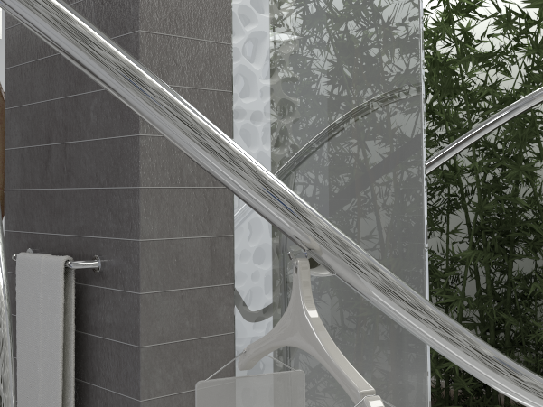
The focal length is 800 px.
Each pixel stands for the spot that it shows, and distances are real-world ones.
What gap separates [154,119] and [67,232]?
1.29m

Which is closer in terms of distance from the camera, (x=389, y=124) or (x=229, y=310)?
(x=229, y=310)

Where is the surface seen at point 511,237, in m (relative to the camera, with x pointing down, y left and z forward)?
(0.22, -1.54, 5.25)

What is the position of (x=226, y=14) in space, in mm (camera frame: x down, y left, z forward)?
(-526, 125, 2201)

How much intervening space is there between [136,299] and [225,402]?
2.41 feet

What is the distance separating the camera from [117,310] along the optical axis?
2.09m

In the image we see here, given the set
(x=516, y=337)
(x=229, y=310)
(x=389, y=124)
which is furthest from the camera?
(x=516, y=337)

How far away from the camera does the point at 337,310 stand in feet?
8.25

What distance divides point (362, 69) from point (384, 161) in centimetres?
32

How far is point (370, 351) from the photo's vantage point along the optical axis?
2.62 m

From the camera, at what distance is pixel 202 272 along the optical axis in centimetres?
215

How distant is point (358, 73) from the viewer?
258cm

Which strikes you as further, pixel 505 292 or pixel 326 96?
pixel 505 292

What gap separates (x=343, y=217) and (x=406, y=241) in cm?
32

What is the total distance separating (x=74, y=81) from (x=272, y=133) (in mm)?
588

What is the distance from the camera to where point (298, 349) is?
7.87 ft

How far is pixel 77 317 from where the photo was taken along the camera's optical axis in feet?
7.37

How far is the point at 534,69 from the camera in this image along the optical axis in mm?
4836

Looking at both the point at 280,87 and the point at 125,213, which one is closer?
the point at 125,213

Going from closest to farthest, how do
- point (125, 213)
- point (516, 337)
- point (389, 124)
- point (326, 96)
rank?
point (125, 213) → point (326, 96) → point (389, 124) → point (516, 337)

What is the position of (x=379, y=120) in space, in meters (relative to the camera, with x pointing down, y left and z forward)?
(-0.28, -0.35, 2.65)

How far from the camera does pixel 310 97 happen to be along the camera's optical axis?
95.8 inches

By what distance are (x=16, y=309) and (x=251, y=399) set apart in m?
1.21
